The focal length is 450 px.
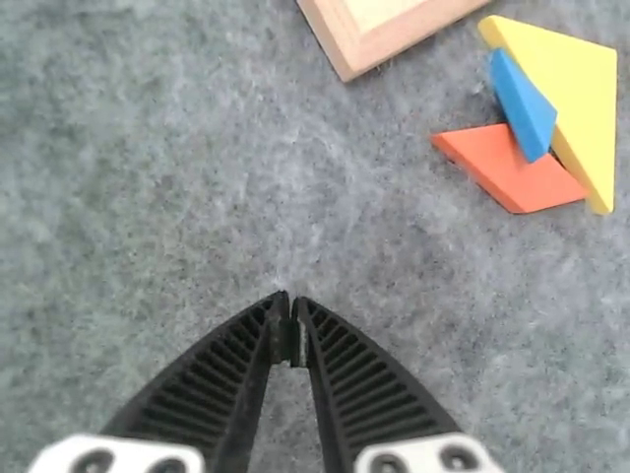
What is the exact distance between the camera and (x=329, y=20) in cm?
13.9

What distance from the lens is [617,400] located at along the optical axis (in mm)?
195

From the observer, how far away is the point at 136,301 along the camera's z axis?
0.12 m

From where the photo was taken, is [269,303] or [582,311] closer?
[269,303]

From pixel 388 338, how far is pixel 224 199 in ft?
0.24

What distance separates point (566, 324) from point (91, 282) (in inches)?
7.00

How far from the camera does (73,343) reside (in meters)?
0.12

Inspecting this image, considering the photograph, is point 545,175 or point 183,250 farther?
point 545,175

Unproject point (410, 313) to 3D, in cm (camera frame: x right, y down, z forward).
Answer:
(3.5, 2.9, 15.7)

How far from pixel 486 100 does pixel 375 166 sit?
56mm

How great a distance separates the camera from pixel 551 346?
181 millimetres

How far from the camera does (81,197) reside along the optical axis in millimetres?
120

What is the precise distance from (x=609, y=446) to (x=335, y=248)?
15.6cm

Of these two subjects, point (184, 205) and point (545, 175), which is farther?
point (545, 175)

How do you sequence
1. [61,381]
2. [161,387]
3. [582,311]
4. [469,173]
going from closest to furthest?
1. [161,387]
2. [61,381]
3. [469,173]
4. [582,311]

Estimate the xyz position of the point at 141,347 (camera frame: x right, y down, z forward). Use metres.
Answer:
(-0.047, 0.032, 0.125)

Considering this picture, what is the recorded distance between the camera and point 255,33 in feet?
0.46

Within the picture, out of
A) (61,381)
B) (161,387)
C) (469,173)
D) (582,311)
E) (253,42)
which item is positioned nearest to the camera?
(161,387)

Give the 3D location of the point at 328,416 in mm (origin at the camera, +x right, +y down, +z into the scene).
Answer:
(3, 36, 88)

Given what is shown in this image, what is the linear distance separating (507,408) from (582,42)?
0.485 feet

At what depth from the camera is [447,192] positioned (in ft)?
0.54

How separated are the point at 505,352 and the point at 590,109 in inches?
4.06

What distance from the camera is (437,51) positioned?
0.540 ft
